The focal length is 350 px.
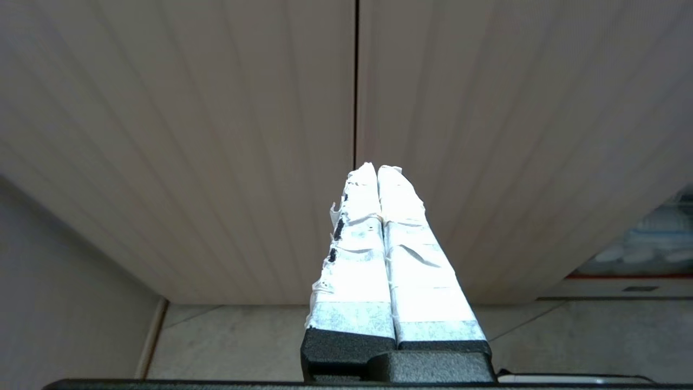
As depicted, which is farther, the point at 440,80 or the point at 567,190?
the point at 567,190

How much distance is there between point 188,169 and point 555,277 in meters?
0.669

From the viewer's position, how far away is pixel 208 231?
52.0 cm

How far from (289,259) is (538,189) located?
389mm

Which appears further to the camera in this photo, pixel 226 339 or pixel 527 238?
pixel 226 339

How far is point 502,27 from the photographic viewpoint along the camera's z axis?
0.261m

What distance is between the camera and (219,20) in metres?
0.257

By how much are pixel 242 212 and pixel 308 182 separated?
11.7cm

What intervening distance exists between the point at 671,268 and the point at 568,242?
447 mm

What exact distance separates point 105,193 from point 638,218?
2.364 feet

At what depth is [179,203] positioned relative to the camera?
0.460m

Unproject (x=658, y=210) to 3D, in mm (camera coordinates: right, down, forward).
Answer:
(596, 23, 676)

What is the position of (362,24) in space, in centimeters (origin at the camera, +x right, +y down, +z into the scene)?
(1.1, -12.9, 25.9)

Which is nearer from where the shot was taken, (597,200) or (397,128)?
(397,128)

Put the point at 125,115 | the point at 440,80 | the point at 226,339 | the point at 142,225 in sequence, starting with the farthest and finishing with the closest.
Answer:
1. the point at 226,339
2. the point at 142,225
3. the point at 125,115
4. the point at 440,80

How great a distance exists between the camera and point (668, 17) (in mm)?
257

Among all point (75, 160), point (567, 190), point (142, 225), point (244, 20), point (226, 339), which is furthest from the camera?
point (226, 339)

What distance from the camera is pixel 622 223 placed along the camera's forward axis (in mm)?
507

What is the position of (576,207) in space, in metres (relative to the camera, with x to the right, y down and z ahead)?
(0.306, 0.011, 0.470)

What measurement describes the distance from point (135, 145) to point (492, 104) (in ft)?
1.178

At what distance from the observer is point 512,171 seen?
0.405m

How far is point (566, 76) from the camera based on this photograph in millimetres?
297

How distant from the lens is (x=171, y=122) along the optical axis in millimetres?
341
